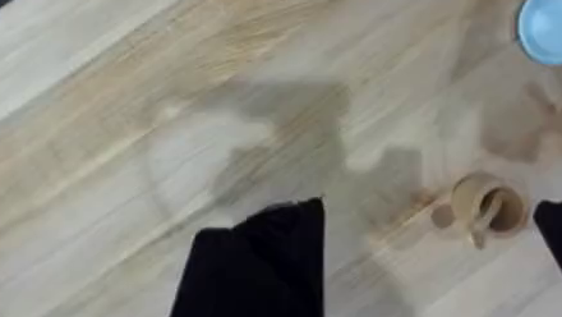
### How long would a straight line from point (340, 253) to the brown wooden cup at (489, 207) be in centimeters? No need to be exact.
approx. 16 cm

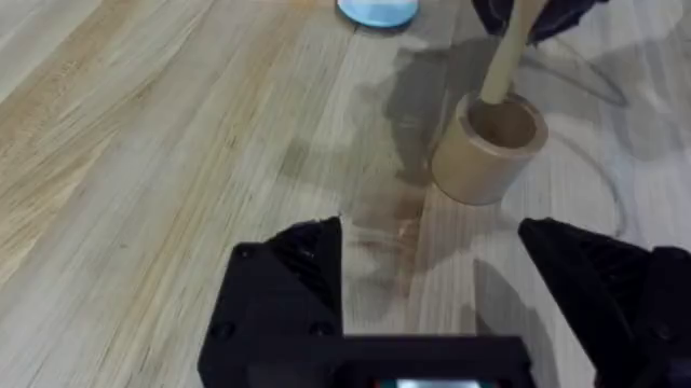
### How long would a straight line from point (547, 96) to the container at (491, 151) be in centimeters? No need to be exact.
approx. 16 cm

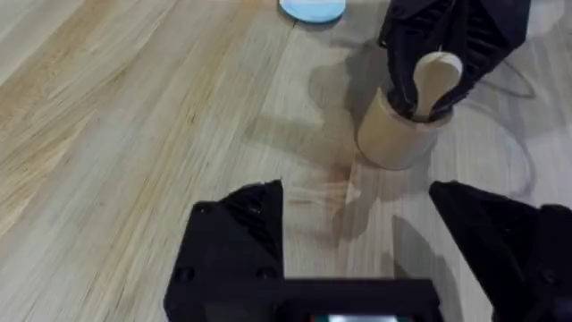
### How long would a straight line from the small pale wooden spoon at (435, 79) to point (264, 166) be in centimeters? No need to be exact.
approx. 14 cm

